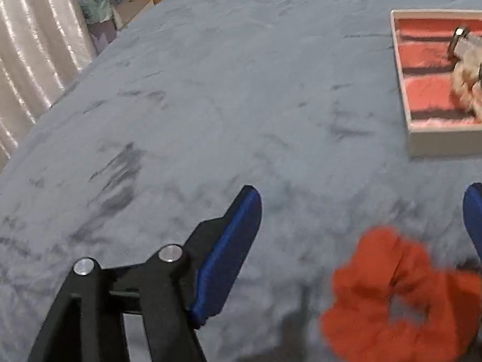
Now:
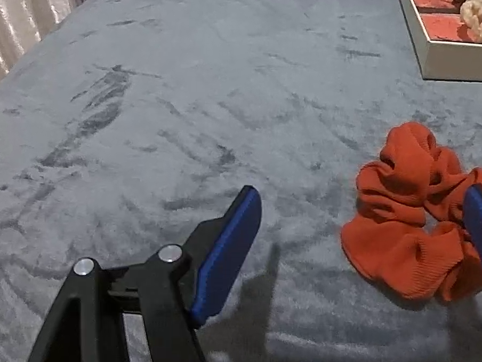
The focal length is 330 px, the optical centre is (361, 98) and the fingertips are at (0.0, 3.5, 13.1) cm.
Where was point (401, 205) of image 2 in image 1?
[368, 302]
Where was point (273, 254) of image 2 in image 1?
[268, 332]
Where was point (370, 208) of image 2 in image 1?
[345, 300]
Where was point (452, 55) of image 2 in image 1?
[436, 140]
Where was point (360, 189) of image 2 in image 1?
[336, 285]
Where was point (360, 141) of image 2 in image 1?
[343, 234]
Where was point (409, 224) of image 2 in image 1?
[375, 318]
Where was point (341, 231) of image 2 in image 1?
[322, 318]
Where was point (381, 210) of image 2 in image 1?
[353, 304]
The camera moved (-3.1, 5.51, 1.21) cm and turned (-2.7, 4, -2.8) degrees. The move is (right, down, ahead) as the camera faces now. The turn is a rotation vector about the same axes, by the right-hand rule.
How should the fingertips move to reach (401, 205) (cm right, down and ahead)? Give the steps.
Match in image 1: (368, 302)
Lens distortion: too large to triangulate
Depth by eye ≈ 15.2 cm
Right of the camera ≈ 1.9 cm
Down from the camera ≈ 5.2 cm
From the fingertips = (right, down, depth) − fingertips = (1.9, 5.2, 15.2) − (0.0, 3.5, 13.1) = (1.9, 1.7, 2.1) cm
Between the fingers? no
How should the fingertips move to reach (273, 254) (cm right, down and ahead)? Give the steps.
Match in image 1: (268, 332)
Lens distortion: too large to triangulate
Depth by eye ≈ 14.8 cm
Right of the camera ≈ -4.4 cm
Down from the camera ≈ 7.8 cm
From the fingertips = (right, down, depth) − fingertips = (-4.4, 7.8, 14.8) − (0.0, 3.5, 13.1) = (-4.4, 4.3, 1.7) cm
Between the fingers? no
